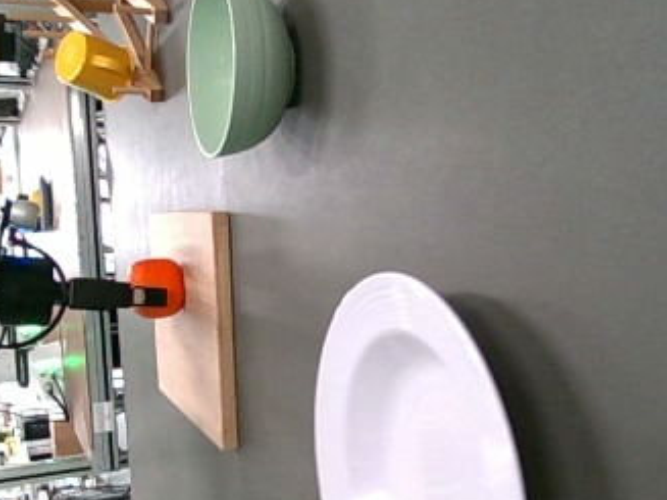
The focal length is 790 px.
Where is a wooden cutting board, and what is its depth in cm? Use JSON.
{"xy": [196, 339], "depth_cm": 85.9}
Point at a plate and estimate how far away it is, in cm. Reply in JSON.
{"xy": [417, 464], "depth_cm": 44.4}
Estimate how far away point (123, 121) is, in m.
1.235
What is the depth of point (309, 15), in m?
0.549
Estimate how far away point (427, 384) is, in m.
0.424
